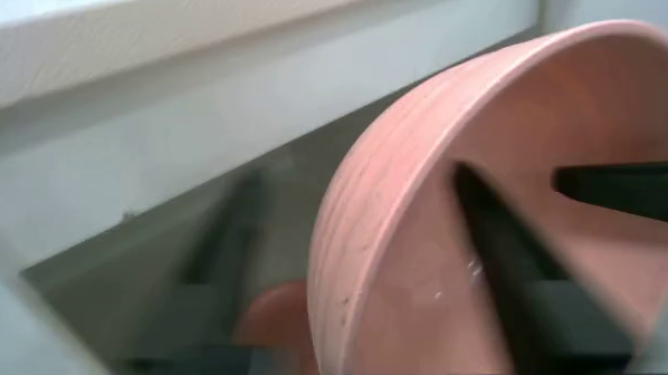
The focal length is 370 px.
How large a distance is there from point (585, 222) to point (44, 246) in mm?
243

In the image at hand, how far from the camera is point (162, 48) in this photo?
13.7cm

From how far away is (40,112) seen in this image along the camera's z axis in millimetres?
120

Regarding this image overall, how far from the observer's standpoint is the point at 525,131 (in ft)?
0.576

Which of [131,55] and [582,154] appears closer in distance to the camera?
[131,55]

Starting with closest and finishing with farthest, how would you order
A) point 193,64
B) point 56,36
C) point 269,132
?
point 56,36, point 193,64, point 269,132

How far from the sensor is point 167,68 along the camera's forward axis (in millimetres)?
140

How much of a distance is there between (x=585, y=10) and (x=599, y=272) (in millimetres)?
224

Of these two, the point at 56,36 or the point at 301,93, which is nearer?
the point at 56,36

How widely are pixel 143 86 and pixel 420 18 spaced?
16.1cm

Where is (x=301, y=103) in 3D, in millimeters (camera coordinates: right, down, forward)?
(-17, -43, 189)

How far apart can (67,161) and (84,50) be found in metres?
0.039

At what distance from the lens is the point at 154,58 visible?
0.446 ft

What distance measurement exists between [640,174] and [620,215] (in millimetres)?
29

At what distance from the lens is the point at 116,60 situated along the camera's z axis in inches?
5.07

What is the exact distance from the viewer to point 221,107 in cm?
16.2

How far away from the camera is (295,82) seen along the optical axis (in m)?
0.181

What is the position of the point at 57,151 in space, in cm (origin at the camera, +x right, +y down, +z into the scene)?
(-9.6, -1.3, 12.8)

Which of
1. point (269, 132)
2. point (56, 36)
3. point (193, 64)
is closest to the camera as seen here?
point (56, 36)

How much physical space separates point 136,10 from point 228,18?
0.034 m

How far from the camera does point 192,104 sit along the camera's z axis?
0.153 meters

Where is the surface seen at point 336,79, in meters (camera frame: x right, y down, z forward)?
(0.002, -0.057, 0.197)

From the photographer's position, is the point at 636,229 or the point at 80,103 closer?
the point at 80,103
